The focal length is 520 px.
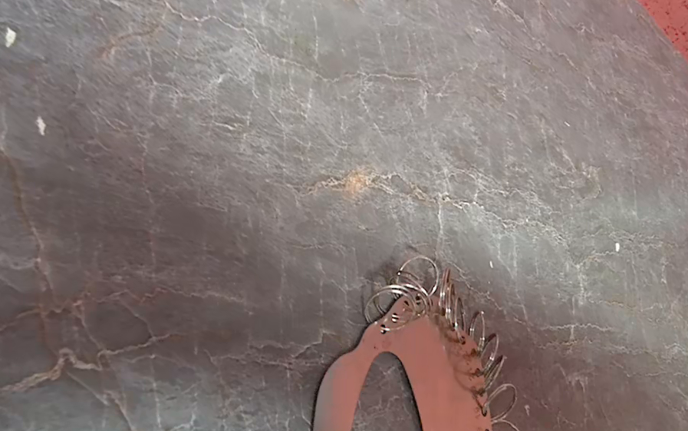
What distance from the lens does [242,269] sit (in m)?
0.203

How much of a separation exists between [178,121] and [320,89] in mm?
80

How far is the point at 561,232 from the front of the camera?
37.9 centimetres

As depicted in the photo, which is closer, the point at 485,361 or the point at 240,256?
the point at 240,256

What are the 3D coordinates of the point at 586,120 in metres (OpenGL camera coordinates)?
(0.187, 0.069, -0.446)

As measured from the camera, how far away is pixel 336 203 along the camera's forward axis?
0.803 ft

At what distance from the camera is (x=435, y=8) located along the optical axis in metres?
0.337

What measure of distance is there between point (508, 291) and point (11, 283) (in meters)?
0.267

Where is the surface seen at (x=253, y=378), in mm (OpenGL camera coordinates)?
(-36, -59, -195)

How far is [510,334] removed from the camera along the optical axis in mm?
314

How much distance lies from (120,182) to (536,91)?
318 millimetres

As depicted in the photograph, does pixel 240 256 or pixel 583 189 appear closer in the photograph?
pixel 240 256

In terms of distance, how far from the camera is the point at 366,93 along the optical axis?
0.276 meters

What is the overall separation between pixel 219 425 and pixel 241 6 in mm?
167

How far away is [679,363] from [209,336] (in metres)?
0.434

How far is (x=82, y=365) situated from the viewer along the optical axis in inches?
6.09

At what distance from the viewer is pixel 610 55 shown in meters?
0.508

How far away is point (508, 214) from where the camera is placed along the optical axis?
340mm

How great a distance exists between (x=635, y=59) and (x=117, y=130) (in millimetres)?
522

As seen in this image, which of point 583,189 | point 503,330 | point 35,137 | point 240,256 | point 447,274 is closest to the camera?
point 35,137

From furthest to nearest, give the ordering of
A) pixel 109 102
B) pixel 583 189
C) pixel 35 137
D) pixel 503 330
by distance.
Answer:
pixel 583 189 > pixel 503 330 > pixel 109 102 > pixel 35 137

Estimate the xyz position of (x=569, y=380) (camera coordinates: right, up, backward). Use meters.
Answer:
(0.139, -0.099, -0.346)
